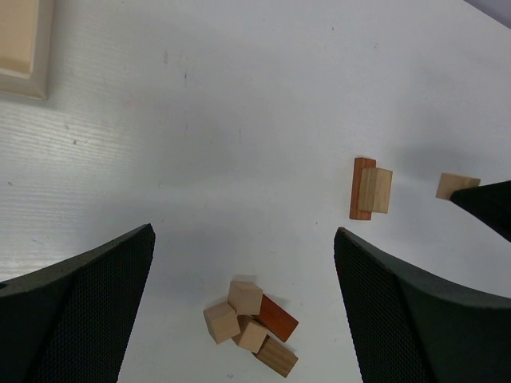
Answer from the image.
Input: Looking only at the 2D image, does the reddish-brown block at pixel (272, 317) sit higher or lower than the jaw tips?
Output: lower
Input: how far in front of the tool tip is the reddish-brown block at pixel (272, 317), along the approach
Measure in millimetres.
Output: 45
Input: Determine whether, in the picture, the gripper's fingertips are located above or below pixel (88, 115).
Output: below
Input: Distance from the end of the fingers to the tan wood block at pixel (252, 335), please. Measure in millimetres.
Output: 259
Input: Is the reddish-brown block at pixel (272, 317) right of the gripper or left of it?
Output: right
